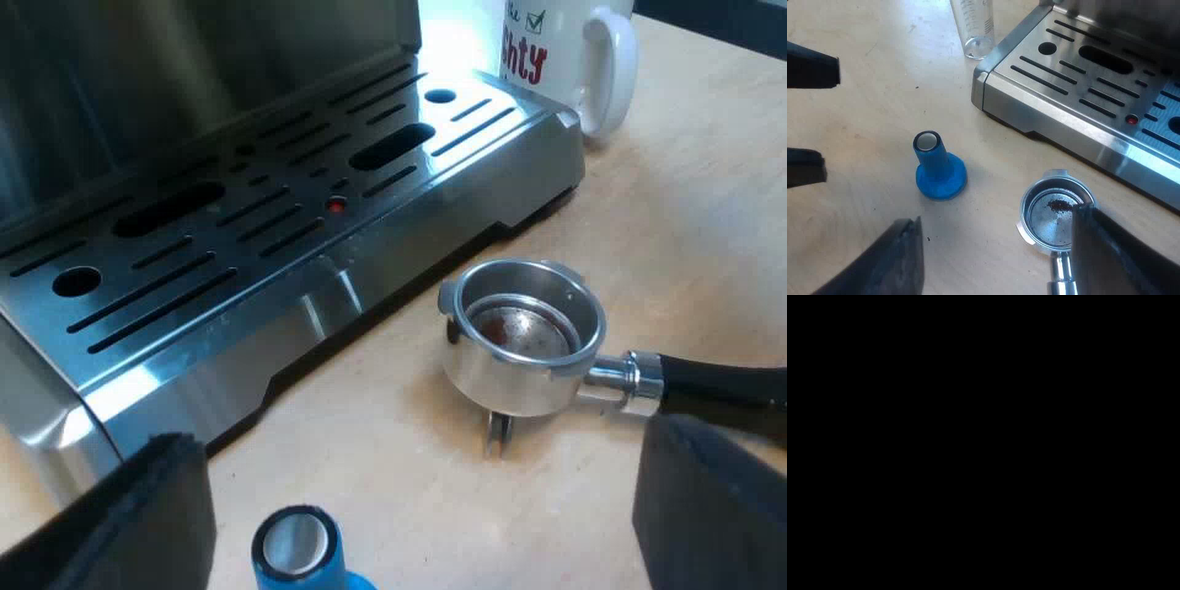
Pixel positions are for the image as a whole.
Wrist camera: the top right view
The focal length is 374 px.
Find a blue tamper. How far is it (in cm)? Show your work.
Location: (937, 169)
Endpoints: (917, 166), (963, 162)
Span in pixels = sqrt((963 - 917)^2 + (166 - 162)^2) = 46 px
True span ≈ 4.6 cm
Depth = focal length * true span / span in pixels = 374 * 4.6 / 46 = 37.4 cm
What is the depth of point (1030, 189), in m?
0.29
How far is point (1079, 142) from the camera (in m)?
0.34
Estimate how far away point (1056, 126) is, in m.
0.35
